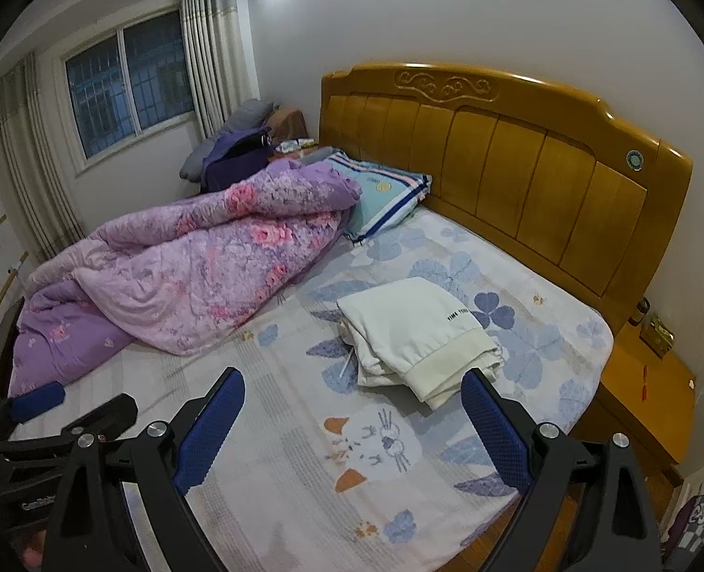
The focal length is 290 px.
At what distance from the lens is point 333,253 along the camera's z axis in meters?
0.98

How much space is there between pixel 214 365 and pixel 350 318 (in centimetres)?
38.0

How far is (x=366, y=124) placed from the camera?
49.04 inches

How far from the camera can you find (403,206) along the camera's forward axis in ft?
3.44

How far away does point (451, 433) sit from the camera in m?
0.51

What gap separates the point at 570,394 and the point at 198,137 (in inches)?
136.72

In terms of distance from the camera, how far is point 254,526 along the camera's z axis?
14.70 inches

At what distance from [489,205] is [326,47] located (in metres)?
1.48

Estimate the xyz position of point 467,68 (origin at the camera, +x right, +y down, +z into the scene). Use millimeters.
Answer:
(400, -758, 729)

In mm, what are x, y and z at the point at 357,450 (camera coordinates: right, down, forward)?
(11, 324, 501)

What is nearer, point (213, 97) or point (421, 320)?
point (421, 320)

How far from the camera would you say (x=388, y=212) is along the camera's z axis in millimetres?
1031

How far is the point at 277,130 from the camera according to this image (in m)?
1.99

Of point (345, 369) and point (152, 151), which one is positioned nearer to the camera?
point (345, 369)

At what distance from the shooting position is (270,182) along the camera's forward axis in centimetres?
81.2

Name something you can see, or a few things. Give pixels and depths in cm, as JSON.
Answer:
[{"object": "rumpled purple floral quilt", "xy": [188, 269], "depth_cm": 78.4}, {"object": "carved honey-coloured wooden headboard", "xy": [514, 176], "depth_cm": 74.9}, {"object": "cartoon cat", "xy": [376, 446], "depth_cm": 50.6}, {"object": "teal striped pillow", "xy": [379, 194], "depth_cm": 106.7}]

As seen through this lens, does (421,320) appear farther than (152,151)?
No

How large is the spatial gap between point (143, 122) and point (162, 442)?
3552 millimetres
